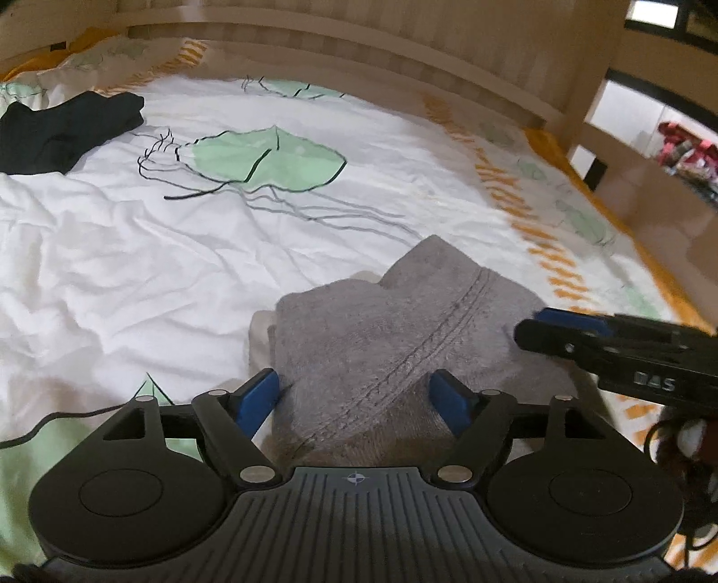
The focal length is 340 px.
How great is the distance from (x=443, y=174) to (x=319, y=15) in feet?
2.813

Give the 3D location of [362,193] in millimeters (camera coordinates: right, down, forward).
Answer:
(10, -127, 386)

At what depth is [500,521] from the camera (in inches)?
1.76

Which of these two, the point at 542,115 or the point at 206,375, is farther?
the point at 542,115

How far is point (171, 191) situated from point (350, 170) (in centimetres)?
23.8

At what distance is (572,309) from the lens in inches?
13.50

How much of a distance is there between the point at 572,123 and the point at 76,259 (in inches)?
59.04

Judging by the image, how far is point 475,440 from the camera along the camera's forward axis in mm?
72

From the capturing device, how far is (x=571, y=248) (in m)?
0.474

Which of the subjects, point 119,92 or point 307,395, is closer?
point 307,395

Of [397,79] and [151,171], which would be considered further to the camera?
[397,79]

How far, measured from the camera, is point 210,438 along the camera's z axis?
72mm

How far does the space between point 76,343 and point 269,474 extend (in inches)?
6.75

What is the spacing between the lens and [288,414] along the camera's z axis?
5.28 inches

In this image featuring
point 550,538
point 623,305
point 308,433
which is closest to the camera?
point 550,538

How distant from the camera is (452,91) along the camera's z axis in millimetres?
1024

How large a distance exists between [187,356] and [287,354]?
0.214 feet

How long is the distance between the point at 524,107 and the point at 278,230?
1.237m

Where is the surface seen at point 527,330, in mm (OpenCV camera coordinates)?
(97, 17, 169)

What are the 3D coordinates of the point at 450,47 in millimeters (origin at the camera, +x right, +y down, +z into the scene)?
(347, -911, 909)

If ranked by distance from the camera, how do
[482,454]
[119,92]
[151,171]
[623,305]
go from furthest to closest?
[119,92], [623,305], [151,171], [482,454]

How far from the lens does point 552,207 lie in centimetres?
58.3

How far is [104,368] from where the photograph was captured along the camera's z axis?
0.145 meters
